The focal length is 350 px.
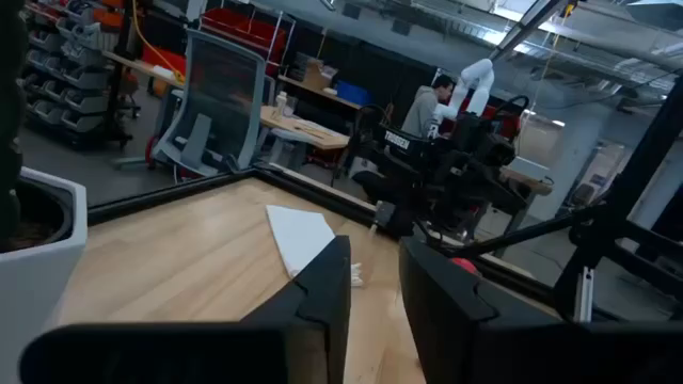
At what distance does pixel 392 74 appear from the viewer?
444.4cm

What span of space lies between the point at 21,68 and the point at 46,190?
90mm

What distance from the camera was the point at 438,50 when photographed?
456.7 cm

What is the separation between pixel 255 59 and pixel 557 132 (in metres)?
4.43

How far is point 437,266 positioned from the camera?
0.08m

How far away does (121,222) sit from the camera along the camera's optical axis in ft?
1.48

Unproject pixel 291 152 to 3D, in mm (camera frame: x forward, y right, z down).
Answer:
(2388, -359, -298)

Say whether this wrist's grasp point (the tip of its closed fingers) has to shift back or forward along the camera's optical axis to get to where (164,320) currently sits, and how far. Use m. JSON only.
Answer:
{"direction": "forward", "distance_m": 0.219}

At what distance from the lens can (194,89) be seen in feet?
5.68

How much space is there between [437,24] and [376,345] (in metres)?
4.93

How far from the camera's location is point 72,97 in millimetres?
2495

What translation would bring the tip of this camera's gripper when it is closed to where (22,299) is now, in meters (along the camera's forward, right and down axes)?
(0.058, -0.168, 0.032)

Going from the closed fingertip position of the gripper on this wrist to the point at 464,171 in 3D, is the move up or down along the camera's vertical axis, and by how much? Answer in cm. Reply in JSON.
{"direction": "up", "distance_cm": 5.9}

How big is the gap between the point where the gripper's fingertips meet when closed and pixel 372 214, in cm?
72.6

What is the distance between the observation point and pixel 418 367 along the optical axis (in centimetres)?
39.3

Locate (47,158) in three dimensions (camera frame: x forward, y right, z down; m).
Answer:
(2.337, -2.028, -0.252)

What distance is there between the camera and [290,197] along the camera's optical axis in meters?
0.77

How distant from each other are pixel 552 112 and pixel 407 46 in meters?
2.14

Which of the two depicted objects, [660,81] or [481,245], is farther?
[660,81]

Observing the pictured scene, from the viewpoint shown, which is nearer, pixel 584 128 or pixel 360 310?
pixel 360 310

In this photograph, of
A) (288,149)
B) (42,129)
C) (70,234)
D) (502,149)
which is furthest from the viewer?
(42,129)

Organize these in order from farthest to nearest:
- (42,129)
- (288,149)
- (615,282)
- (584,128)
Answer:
1. (584,128)
2. (615,282)
3. (42,129)
4. (288,149)

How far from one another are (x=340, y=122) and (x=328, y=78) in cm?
58.5

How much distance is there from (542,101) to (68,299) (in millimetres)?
5378

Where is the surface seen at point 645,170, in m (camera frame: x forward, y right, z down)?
(0.613, 0.541, -0.045)

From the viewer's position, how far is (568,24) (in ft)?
11.91

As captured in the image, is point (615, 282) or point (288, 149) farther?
point (615, 282)
